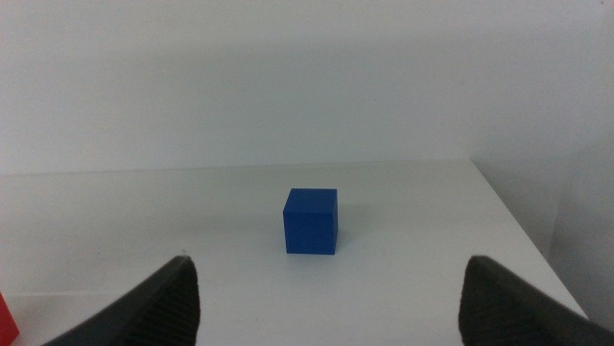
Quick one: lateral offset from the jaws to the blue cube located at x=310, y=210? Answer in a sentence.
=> The side offset from the fingertips to the blue cube located at x=310, y=210 works out to 0.005 m to the left.
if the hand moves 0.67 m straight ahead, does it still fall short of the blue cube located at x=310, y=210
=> no
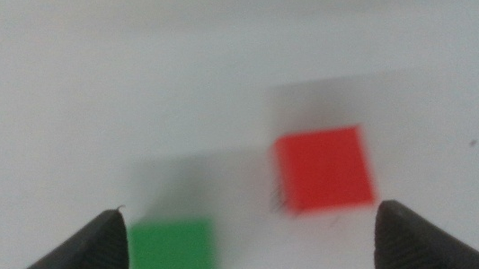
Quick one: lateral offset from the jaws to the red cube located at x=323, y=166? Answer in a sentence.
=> The side offset from the fingertips to the red cube located at x=323, y=166 works out to 0.046 m to the right.
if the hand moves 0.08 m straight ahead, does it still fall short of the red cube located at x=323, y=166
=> yes
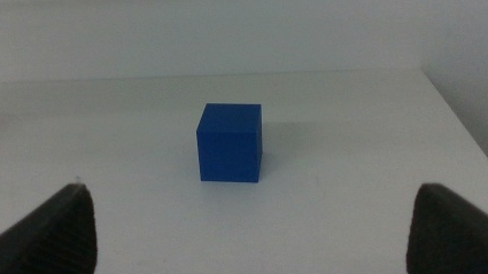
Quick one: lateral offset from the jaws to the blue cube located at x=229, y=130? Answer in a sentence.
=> The side offset from the fingertips to the blue cube located at x=229, y=130 works out to 0.005 m to the left.
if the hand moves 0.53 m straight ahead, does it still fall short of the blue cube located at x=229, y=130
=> no
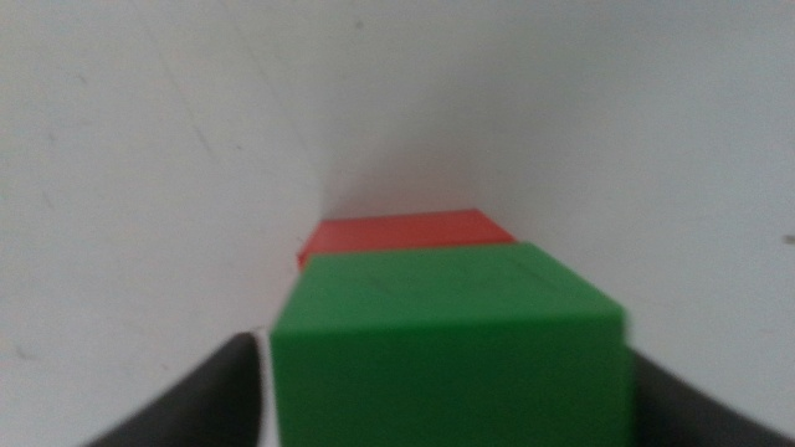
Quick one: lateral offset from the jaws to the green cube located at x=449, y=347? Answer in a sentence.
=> The side offset from the fingertips to the green cube located at x=449, y=347 works out to 0.005 m to the right.
